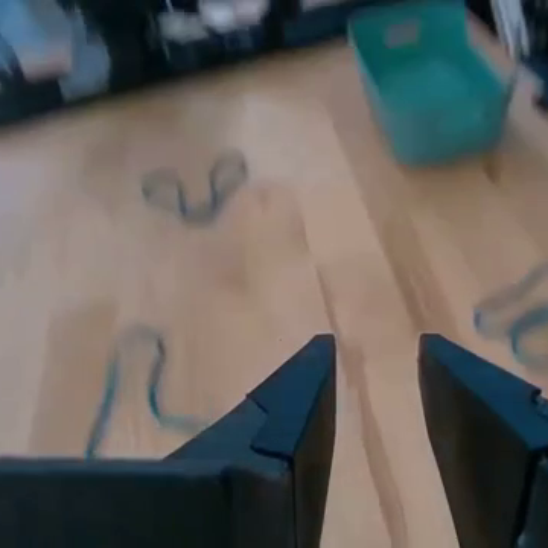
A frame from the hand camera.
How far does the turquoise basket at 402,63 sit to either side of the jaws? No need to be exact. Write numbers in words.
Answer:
Fifty-two millimetres right.
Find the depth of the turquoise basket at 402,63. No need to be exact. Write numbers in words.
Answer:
Four hundred fifty-nine millimetres.
